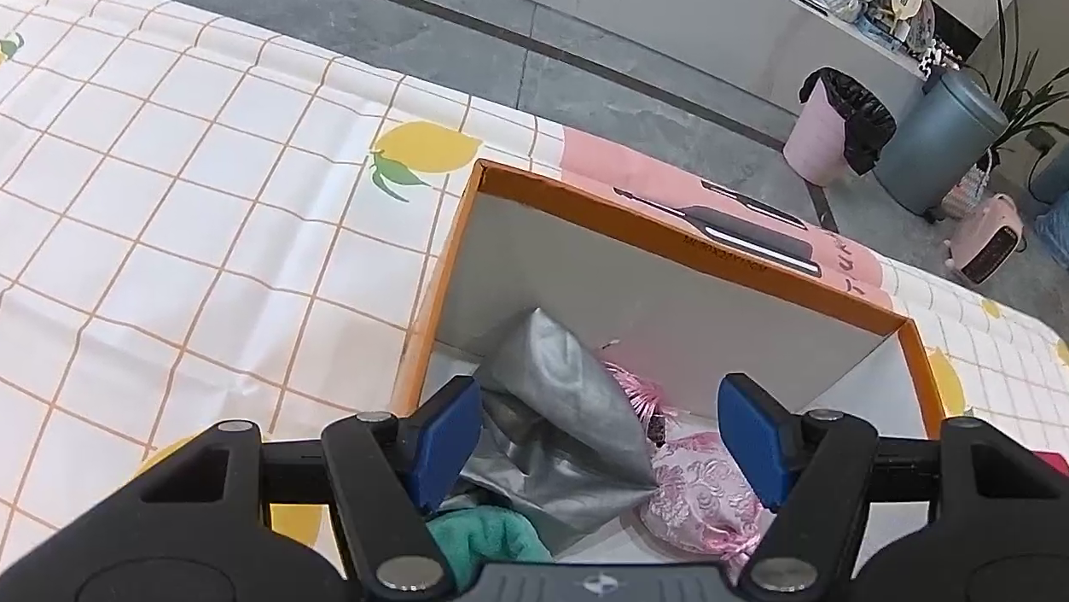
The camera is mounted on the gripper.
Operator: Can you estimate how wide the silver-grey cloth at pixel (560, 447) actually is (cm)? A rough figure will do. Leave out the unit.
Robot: 9
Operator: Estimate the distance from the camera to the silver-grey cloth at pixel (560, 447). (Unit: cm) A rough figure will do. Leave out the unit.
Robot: 26
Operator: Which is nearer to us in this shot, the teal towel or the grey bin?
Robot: teal towel
